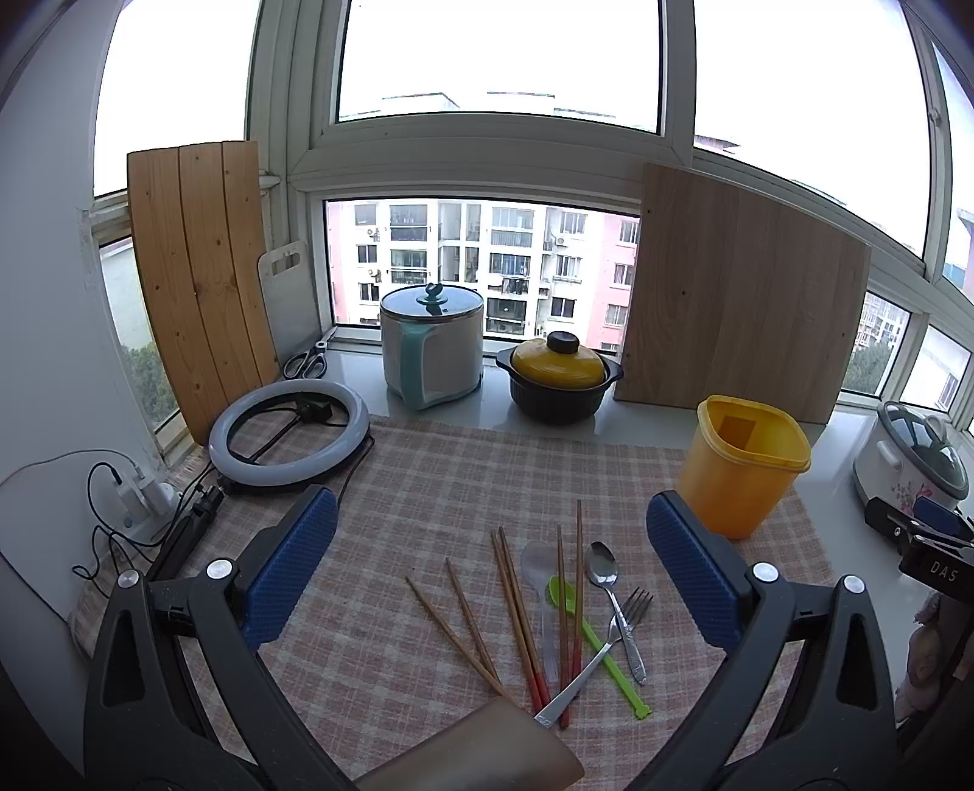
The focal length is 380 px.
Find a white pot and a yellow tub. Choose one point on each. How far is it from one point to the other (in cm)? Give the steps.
White pot: at (431, 328), depth ≈ 51.5 cm
Yellow tub: at (732, 484), depth ≈ 32.3 cm
Difference in the image plane ≈ 38.1 cm
Depth difference = 51.5 - 32.3 = 19.2 cm
Straight-line distance = √(difference in the image plane² + depth difference²) = √(38.1² + 19.2²) = 42.7 cm
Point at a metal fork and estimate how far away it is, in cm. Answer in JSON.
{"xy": [637, 602], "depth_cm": 30.9}
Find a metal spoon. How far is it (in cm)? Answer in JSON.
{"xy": [600, 561], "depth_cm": 35.6}
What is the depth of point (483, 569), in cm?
34.9
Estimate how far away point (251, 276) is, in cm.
52.6
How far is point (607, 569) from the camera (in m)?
0.345
